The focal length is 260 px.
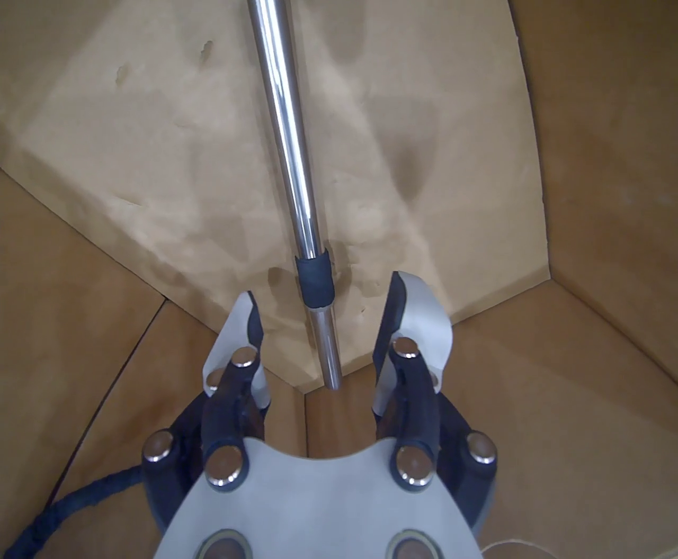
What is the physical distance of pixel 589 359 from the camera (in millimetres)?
140

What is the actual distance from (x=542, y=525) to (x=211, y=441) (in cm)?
16.1

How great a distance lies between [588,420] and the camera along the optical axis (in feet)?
0.410

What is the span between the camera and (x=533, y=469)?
128 mm

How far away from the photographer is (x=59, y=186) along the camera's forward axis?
110mm

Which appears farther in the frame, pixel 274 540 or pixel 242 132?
pixel 242 132

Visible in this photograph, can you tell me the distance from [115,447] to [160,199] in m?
0.108

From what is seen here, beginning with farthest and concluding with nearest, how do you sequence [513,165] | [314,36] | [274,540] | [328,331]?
1. [328,331]
2. [513,165]
3. [314,36]
4. [274,540]

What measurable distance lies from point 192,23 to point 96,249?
116 millimetres

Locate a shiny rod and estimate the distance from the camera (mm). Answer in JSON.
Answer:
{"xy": [287, 132], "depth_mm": 99}

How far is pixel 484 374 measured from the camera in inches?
6.70

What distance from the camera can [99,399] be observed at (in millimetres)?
102

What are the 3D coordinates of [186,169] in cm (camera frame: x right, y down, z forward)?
(-6.6, -5.2, 11.3)

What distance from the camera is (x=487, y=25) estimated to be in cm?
8.9

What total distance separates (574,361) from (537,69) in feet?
0.510

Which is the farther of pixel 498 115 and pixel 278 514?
pixel 498 115

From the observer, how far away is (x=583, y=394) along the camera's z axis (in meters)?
0.133

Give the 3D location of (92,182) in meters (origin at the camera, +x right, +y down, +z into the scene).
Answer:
(-0.110, -0.047, 0.111)
